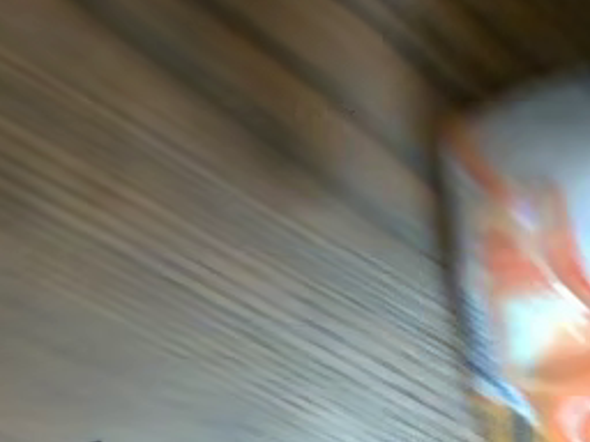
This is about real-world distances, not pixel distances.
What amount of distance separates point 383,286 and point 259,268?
0.020 meters

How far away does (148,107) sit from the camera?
103 millimetres

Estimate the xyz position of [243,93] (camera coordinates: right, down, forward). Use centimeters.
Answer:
(-0.7, -1.8, 10.4)

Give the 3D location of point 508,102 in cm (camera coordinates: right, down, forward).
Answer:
(3.0, -1.7, 11.0)

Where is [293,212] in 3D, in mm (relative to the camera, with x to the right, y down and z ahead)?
(0, -1, 114)

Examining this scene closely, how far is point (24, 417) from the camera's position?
0.123 meters

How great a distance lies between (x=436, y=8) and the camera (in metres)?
0.103

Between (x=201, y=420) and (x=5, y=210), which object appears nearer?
(x=5, y=210)

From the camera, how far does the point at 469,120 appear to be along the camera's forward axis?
0.108 meters

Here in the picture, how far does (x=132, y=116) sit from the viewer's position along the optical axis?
103mm

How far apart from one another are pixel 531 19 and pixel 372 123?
0.084 ft

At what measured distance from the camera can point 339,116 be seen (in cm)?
10.8

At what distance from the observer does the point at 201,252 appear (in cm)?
11.4

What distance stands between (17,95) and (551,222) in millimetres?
72

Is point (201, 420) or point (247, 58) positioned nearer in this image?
point (247, 58)

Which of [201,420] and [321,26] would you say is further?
[201,420]

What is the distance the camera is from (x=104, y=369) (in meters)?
0.121

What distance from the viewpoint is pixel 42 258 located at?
111mm

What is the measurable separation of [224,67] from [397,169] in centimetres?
3.0

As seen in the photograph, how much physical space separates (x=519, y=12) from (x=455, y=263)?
0.039 meters

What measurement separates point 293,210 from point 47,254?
38 millimetres
